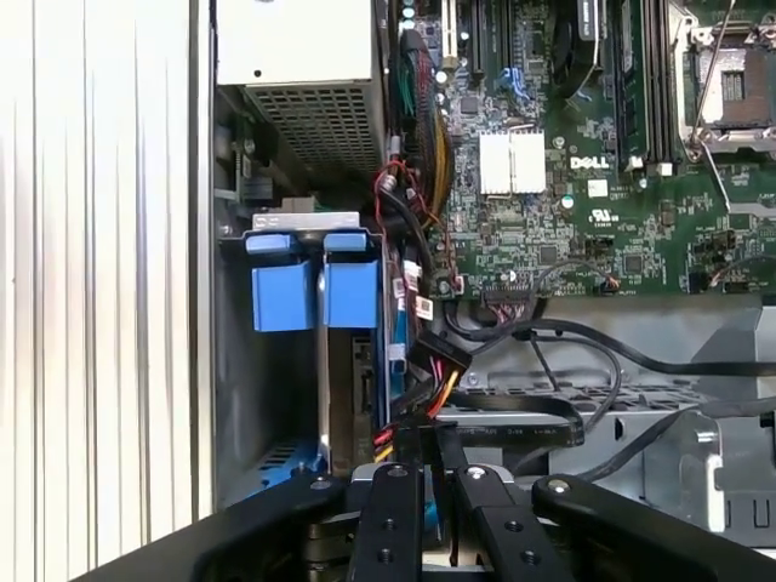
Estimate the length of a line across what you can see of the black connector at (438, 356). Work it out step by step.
Physical size ≈ 2.2 cm
Endpoints: (415, 343), (463, 371)
Size in the image = √((463 − 415)² + (371 − 343)²) = 56 px
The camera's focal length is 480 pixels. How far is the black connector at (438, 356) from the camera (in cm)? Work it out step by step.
Depth = focal length × physical size / size in the image = 480 × 2.2 / 56 = 18.9 cm
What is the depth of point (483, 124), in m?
0.33
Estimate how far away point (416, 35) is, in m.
0.27
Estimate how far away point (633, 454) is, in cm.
23.2
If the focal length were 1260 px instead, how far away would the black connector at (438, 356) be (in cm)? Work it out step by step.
Depth = focal length × physical size / size in the image = 1260 × 2.2 / 56 = 49.5 cm
